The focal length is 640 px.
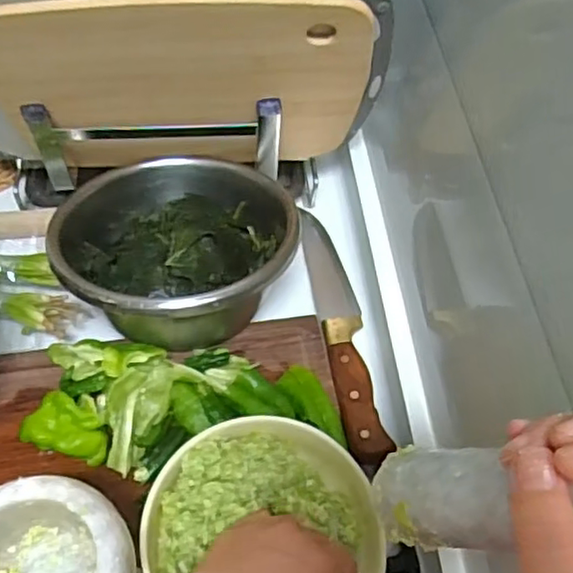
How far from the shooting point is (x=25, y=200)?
0.607 meters

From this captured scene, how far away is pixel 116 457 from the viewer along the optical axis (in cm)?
45.5

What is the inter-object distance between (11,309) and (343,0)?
0.353 m

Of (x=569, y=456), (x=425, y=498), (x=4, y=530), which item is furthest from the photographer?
(x=4, y=530)

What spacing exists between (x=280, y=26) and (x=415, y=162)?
0.280 metres

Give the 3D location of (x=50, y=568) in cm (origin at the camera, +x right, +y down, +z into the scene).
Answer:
(-14.6, 17.5, 38.7)

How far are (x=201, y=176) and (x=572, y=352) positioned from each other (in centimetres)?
34.5

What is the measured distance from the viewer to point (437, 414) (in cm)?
48.6

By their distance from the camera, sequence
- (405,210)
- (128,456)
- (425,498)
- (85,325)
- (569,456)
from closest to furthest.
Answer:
(569,456)
(425,498)
(128,456)
(85,325)
(405,210)

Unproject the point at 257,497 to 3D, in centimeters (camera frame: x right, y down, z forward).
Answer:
(-1.9, 13.8, 41.4)

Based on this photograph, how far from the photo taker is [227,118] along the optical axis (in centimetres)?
52.6

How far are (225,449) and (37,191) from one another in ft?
1.122

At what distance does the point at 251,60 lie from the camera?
47.0cm

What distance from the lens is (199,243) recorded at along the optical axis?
498 mm

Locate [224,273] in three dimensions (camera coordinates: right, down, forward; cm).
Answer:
(-4.9, -1.0, 50.5)

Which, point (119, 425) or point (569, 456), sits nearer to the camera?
point (569, 456)

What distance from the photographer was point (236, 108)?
1.699 ft

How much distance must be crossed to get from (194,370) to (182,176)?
182mm

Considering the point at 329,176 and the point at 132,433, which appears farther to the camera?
the point at 329,176

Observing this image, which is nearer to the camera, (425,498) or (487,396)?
(425,498)

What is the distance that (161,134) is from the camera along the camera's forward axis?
567 mm

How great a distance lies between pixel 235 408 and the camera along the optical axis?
475mm

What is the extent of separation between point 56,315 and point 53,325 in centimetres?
1.2
